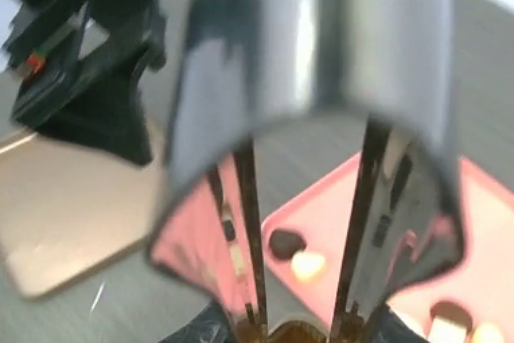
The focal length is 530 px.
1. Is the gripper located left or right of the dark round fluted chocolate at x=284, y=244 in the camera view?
Right
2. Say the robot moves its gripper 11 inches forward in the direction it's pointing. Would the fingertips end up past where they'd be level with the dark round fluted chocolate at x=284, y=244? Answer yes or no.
Yes
